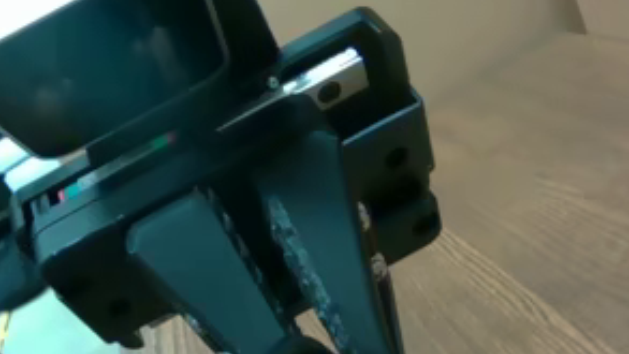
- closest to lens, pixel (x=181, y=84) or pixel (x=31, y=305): pixel (x=181, y=84)
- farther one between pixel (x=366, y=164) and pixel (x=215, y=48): pixel (x=366, y=164)
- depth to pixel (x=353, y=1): 100.9 centimeters
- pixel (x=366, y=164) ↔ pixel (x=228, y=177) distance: 4.3 centimeters
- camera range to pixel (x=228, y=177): 15.2 centimeters
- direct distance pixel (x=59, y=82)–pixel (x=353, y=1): 93.1 centimeters
